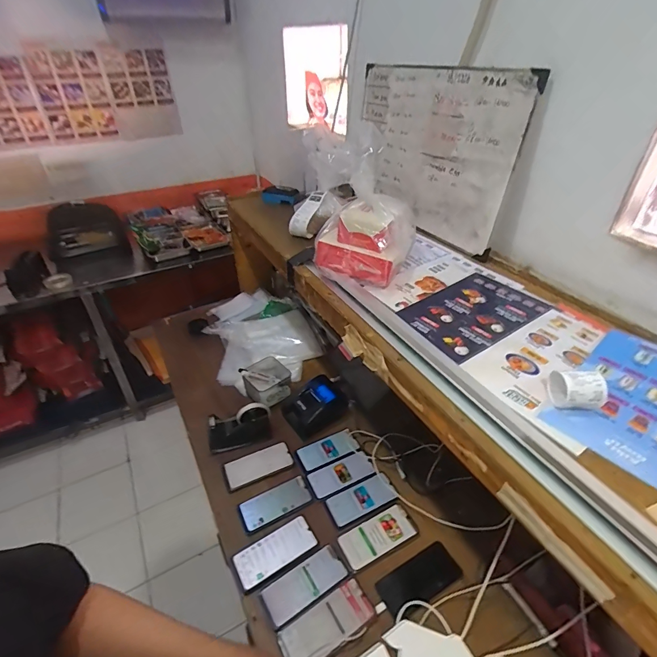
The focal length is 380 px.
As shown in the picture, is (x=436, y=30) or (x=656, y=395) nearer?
(x=656, y=395)

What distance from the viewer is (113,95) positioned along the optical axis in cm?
168.3

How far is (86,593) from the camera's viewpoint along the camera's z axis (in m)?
0.377

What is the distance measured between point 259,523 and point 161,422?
1307mm

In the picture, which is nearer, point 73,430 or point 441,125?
point 441,125

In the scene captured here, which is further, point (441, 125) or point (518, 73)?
point (441, 125)

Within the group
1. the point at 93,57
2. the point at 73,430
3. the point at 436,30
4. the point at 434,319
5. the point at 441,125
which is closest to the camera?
the point at 434,319

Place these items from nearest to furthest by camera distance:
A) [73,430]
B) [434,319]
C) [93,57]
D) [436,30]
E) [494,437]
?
[494,437]
[434,319]
[436,30]
[93,57]
[73,430]

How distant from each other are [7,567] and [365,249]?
71.0 centimetres

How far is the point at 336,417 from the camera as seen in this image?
1041mm

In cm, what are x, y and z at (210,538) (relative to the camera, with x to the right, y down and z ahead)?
(-47.5, 84.2, 152.5)

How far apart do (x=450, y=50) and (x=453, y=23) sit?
0.265 feet

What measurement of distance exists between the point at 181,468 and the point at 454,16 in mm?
2179

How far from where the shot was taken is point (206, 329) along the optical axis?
125.4 cm

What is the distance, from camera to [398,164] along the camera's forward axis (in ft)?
3.572

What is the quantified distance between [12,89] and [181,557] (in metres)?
1.965

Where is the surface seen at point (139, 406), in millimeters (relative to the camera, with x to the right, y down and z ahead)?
(-948, 392, 1906)

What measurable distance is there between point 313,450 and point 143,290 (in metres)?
1.145

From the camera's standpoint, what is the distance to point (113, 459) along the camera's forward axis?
5.748 feet

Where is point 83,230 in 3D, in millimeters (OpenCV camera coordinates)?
(-1096, -437, 1695)

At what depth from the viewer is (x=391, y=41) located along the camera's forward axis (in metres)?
1.281

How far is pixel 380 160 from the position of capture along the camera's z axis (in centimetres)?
112.6

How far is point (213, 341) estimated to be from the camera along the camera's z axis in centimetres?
127.6
